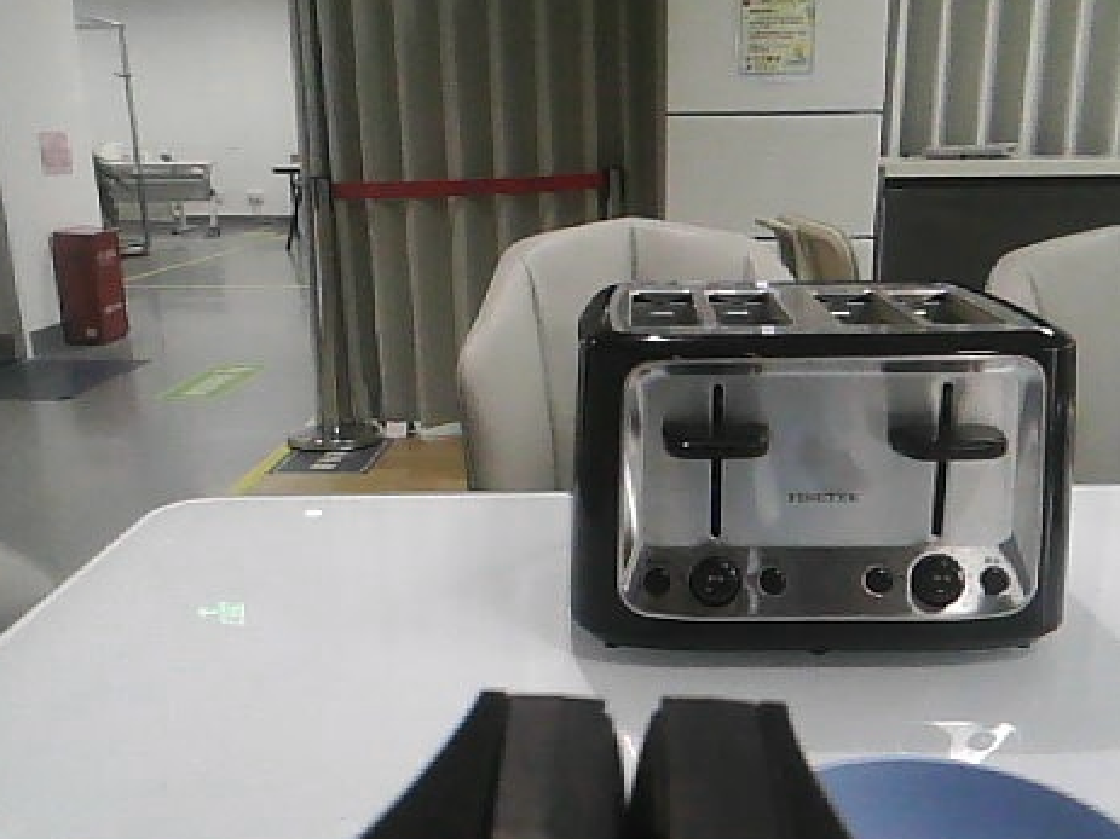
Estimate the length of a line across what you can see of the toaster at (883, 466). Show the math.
Physical span ≈ 25.3 cm
Edge pixels: (576, 466), (1067, 466)
Span in the image = 1067 - 576 = 491 px
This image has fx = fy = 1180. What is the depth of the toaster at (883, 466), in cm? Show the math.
Distance = focal length · physical span / span in the image = 1180 · 25.3 / 491 = 60.8 cm
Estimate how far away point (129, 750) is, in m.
0.553
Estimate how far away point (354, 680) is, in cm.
62.2
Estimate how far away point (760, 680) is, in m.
0.620
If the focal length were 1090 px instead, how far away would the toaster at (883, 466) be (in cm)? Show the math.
Distance = focal length · physical span / span in the image = 1090 · 25.3 / 491 = 56.2 cm
